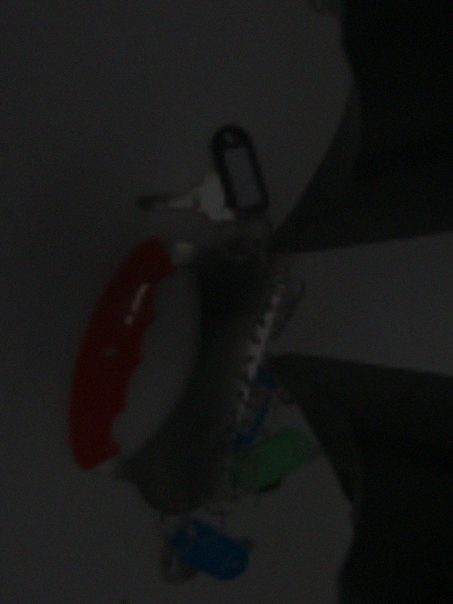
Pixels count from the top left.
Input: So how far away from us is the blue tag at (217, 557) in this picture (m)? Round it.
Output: 0.20 meters
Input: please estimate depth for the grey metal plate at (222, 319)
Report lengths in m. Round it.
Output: 0.19 meters
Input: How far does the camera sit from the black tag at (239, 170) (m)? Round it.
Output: 0.19 meters
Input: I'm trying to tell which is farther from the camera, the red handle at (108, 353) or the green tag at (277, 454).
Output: The green tag
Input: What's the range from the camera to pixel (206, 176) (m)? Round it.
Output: 0.18 meters
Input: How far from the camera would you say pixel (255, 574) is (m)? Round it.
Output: 0.21 meters
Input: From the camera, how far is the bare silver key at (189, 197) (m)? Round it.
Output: 0.18 meters
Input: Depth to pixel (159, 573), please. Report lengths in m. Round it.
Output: 0.20 meters
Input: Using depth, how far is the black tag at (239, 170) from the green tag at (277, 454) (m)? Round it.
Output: 0.16 meters
